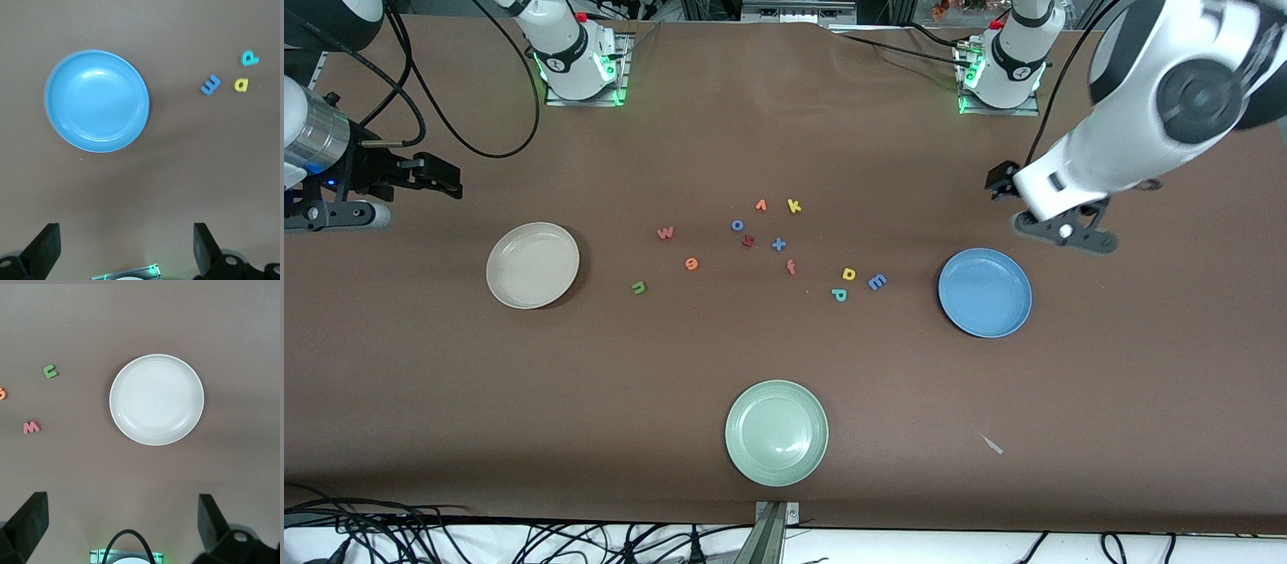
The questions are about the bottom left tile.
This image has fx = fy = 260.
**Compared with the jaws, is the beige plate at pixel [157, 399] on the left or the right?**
right

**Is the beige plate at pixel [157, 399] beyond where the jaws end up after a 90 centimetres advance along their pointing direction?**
no

